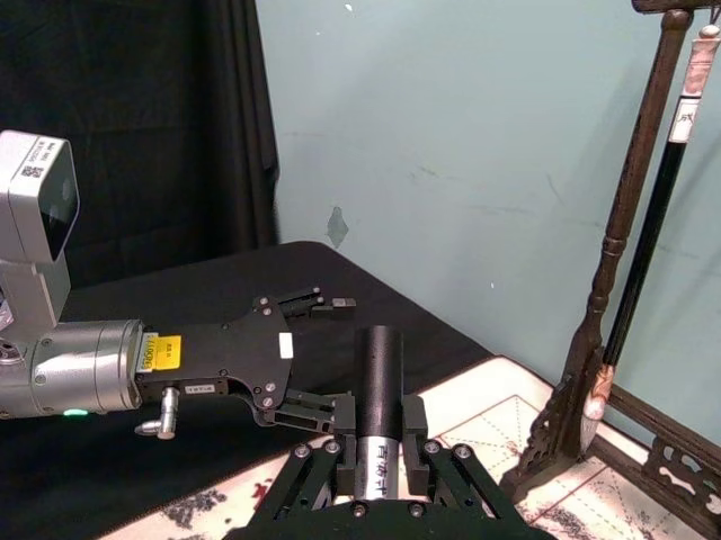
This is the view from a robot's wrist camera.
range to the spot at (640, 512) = 12.8 in
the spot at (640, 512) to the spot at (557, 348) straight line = 6.3 in
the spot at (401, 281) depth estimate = 25.2 in
